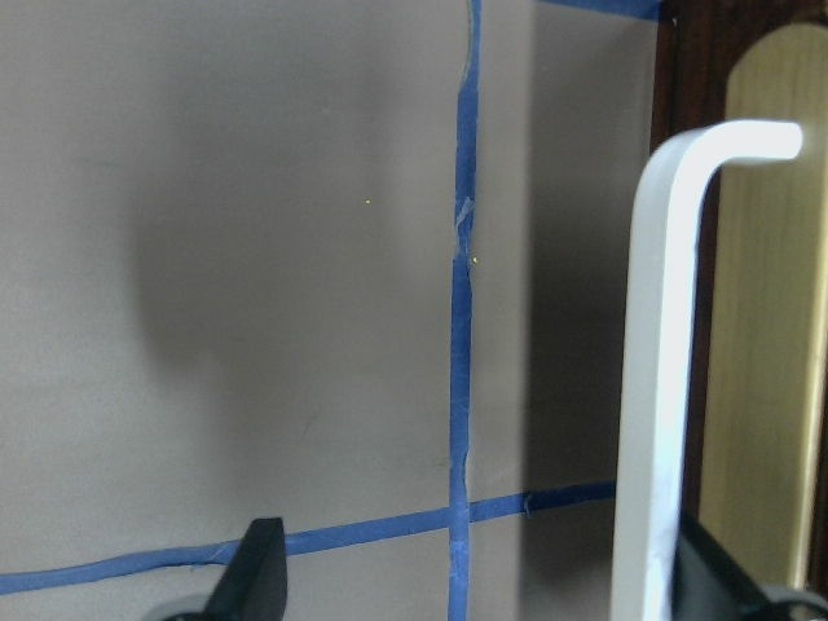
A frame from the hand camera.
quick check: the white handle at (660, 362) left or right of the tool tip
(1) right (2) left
(1) right
